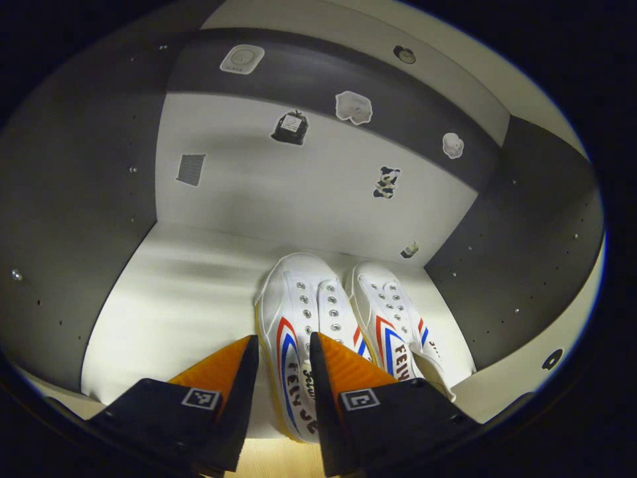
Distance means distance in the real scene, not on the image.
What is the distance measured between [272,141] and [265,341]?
22.5cm

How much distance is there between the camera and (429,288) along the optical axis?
0.349 metres

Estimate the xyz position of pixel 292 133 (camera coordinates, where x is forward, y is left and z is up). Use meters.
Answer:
(0.206, 0.024, 0.132)

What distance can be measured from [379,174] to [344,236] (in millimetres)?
117

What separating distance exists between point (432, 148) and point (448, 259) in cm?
23.4

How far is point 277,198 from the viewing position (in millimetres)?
257

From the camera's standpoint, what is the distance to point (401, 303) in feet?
0.711

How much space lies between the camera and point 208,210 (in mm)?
249

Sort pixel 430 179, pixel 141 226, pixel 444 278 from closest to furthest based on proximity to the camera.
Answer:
pixel 141 226 < pixel 430 179 < pixel 444 278

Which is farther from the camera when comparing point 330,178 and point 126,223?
point 330,178

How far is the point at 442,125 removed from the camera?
21.7 centimetres

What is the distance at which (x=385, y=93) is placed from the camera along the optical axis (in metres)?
0.184

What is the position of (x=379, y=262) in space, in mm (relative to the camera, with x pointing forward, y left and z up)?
(360, -109, -46)

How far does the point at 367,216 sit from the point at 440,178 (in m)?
0.139

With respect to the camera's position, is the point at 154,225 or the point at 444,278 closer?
the point at 154,225

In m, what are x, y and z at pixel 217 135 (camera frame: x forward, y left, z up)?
(0.189, 0.106, 0.131)

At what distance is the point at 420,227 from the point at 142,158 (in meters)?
0.408

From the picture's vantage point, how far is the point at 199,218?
0.830 feet

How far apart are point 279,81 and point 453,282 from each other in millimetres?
434

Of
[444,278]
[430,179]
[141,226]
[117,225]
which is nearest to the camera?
[117,225]

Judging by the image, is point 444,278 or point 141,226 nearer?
point 141,226

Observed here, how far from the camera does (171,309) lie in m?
0.153

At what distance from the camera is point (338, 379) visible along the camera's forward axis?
0.271ft
